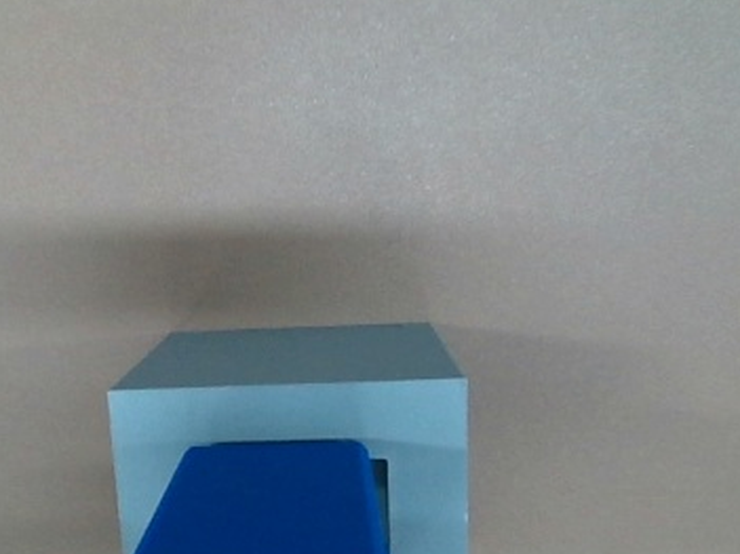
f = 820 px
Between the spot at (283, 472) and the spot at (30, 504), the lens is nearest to the spot at (283, 472).
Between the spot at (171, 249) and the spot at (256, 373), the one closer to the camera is the spot at (256, 373).
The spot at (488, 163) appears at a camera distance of 27 centimeters.
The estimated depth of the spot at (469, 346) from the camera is 28 centimeters.
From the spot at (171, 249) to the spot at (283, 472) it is 11 centimeters.
